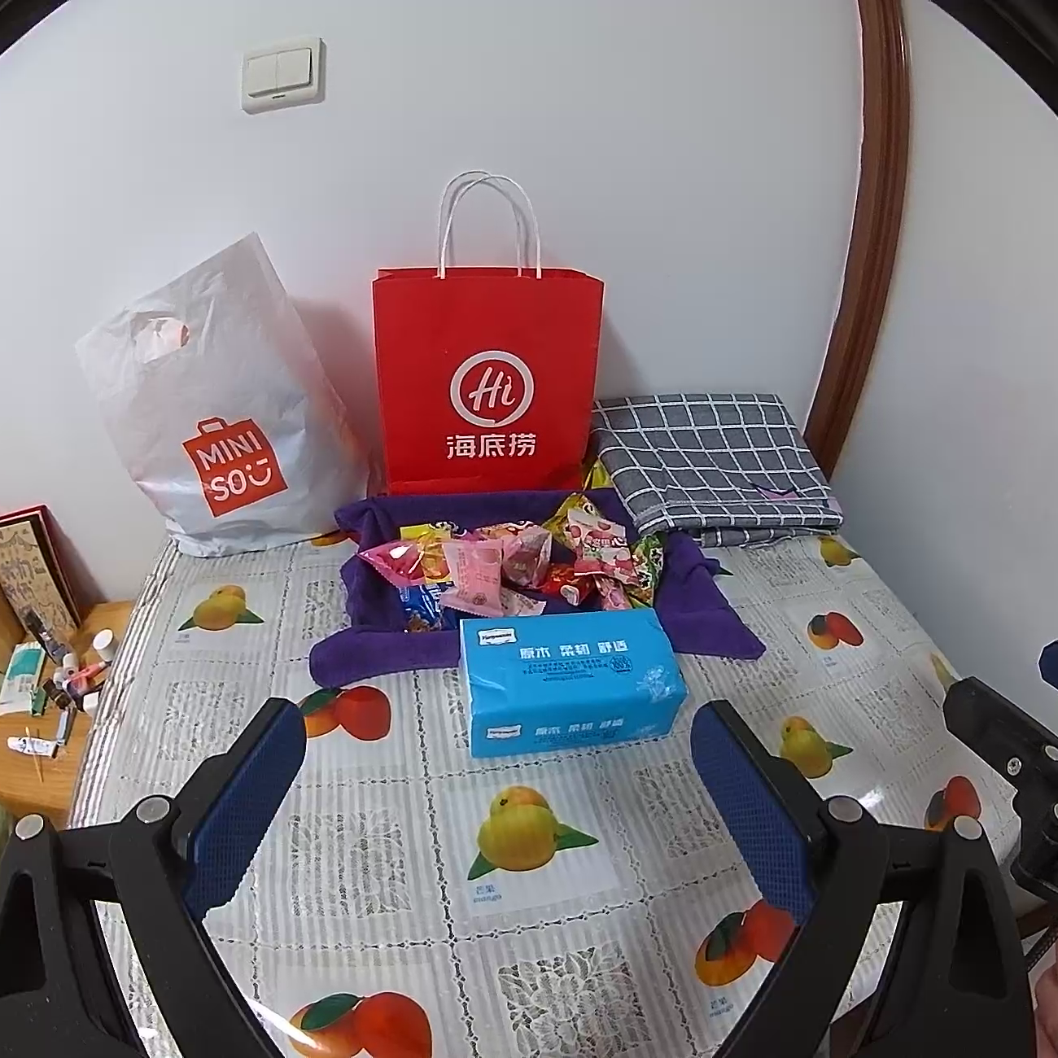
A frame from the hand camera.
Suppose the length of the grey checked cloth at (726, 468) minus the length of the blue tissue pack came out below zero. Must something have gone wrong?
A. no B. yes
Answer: B.
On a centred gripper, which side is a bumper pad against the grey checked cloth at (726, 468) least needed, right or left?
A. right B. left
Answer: B.
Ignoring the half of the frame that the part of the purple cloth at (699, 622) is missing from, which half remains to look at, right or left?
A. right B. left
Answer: A.
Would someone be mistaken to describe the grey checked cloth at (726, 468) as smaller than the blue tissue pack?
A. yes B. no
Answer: A.
